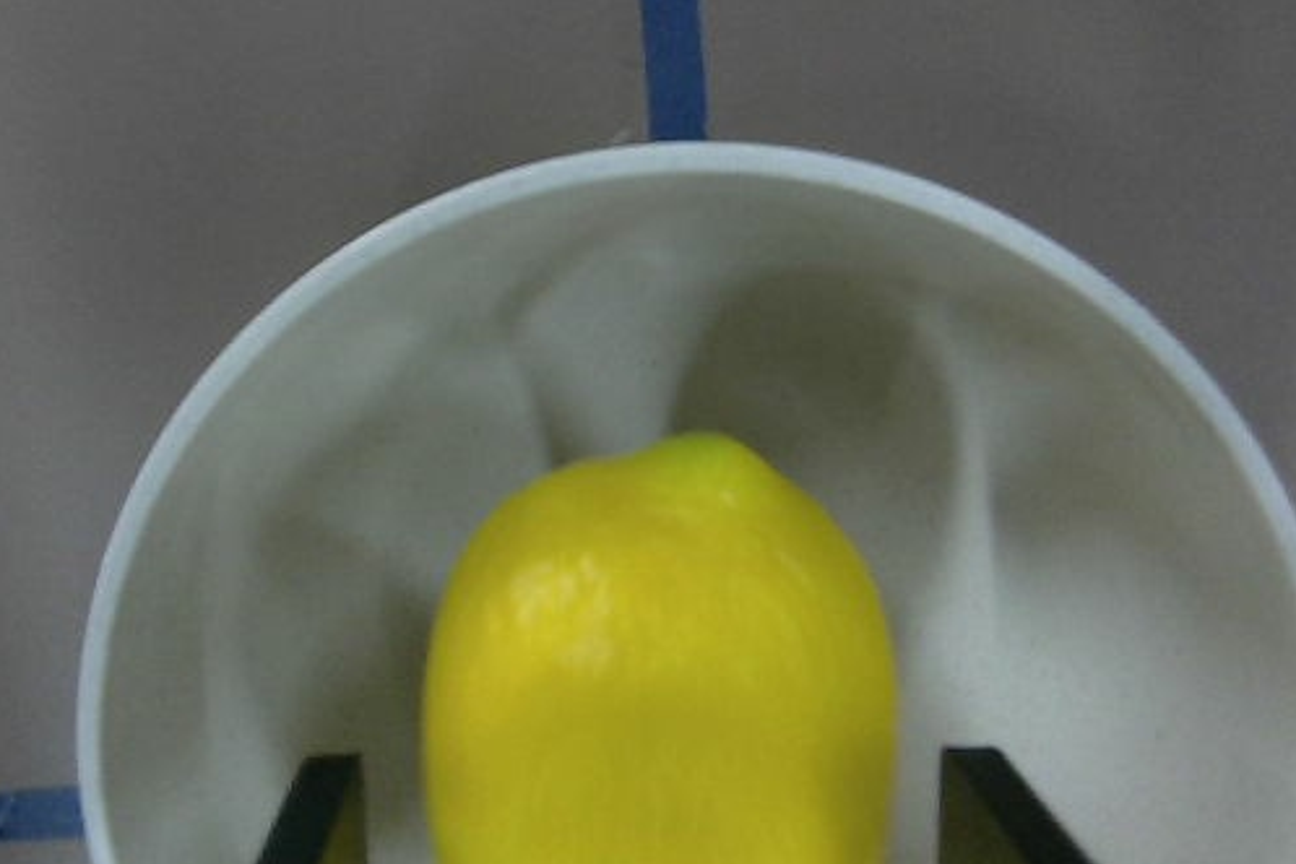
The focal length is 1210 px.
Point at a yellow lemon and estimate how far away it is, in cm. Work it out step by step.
Pixel: (664, 690)
Endpoints: (425, 711), (896, 711)
Apparent span = 896 - 425 = 471 px
True span ≈ 6.5 cm
Distance = focal length * true span / apparent span = 1210 * 6.5 / 471 = 16.7 cm
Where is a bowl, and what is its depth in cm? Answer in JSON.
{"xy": [1068, 519], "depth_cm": 19.8}
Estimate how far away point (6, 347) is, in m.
0.218
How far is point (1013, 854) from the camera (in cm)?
12.3
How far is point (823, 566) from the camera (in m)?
0.164
